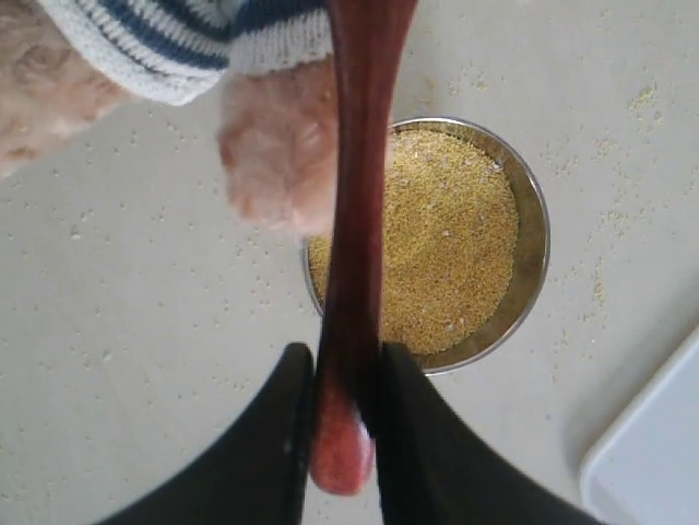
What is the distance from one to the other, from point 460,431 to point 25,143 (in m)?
0.158

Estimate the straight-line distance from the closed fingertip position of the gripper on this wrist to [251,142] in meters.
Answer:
0.069

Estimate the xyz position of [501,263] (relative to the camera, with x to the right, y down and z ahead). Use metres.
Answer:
(0.092, 0.014, 0.320)

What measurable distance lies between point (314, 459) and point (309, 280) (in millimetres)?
169

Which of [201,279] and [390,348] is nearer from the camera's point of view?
[390,348]

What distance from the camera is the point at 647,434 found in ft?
1.309

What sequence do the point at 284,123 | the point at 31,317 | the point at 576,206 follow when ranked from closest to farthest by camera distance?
the point at 284,123 → the point at 31,317 → the point at 576,206

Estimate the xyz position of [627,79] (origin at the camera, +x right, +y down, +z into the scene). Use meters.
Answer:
(0.191, -0.109, 0.371)

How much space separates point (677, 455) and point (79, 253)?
17.37 inches

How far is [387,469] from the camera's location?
9.6cm

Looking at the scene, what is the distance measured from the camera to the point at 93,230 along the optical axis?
31.4cm

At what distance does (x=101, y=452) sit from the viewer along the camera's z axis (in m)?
0.326

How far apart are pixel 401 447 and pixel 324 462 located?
32mm

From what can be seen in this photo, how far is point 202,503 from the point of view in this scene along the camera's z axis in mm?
62

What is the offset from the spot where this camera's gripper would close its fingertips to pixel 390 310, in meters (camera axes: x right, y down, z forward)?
(0.025, 0.008, 0.185)

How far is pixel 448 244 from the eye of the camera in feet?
1.057

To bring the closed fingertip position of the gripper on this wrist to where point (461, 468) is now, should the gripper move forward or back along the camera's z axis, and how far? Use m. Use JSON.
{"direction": "back", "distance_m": 0.048}

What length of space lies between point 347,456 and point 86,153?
0.267m

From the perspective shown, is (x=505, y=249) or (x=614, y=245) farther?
(x=614, y=245)

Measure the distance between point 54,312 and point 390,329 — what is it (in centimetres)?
19.4

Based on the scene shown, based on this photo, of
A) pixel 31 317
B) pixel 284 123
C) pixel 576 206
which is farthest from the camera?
pixel 576 206

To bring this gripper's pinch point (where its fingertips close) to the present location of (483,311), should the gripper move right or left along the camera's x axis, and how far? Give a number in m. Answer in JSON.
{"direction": "right", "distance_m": 0.080}

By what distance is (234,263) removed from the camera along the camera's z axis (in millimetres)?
331

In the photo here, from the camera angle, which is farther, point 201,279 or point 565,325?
point 565,325

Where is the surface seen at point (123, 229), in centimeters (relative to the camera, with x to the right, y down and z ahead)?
(-13.1, -0.6, 31.7)

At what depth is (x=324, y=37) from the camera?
151 mm

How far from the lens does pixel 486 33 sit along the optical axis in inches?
13.69
